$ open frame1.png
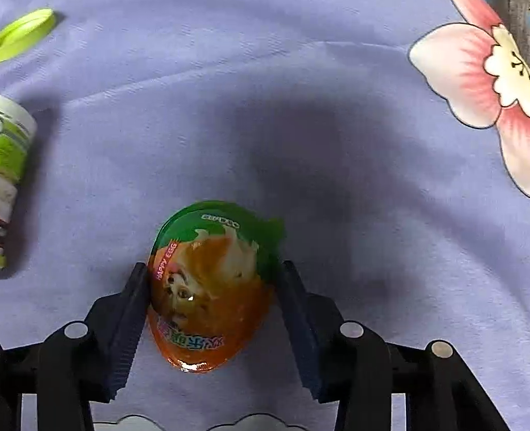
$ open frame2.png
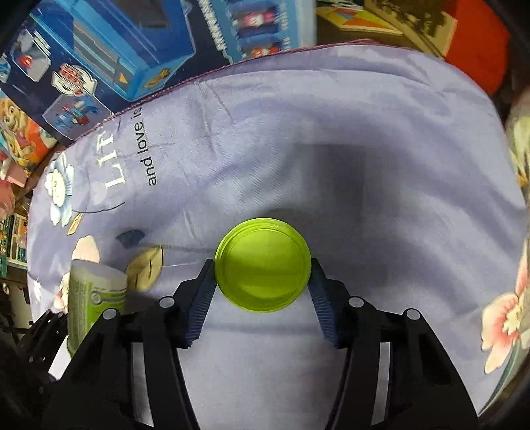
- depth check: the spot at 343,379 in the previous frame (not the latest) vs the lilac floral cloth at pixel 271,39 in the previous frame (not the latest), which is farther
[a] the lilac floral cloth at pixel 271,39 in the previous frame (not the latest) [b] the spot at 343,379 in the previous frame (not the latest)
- a
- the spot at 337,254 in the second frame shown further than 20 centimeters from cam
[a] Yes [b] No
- b
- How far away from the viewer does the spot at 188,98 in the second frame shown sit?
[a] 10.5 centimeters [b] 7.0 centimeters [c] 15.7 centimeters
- c
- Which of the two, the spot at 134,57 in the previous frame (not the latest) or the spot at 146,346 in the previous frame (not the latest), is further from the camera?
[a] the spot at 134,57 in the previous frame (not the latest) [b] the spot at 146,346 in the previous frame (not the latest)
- a
